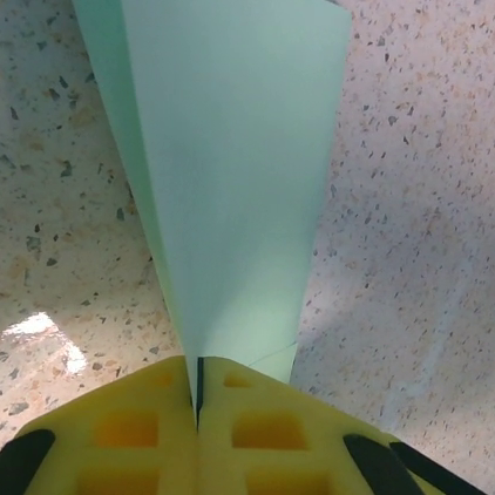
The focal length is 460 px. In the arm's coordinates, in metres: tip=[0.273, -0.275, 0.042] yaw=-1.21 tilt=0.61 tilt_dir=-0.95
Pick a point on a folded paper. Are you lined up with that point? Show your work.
Folded paper: at (228, 143)
Spot straight below the gripper: (130, 311)
Offset right in the image ≈ 0.029 m
Offset up in the image ≈ 0.041 m
Image right, in the arm's axes = (cos(yaw), sin(yaw)) = (cos(-1.21), sin(-1.21)) = (0.353, -0.936)
Image up, in the arm's axes = (-sin(yaw), cos(yaw)) = (0.936, 0.353)
Move = offset right × image right + offset up × image up = 0.029 × (0.353, -0.936) + 0.041 × (0.936, 0.353) = (0.049, -0.013) m
Goal = tip + move = (0.273, -0.275) + (0.049, -0.013) = (0.322, -0.288) m
Length of the move = √(0.049² + (-0.013)²) = 0.051 m
Lined up (within 0.02 m)? 0.051 ≥ 0.02, so no
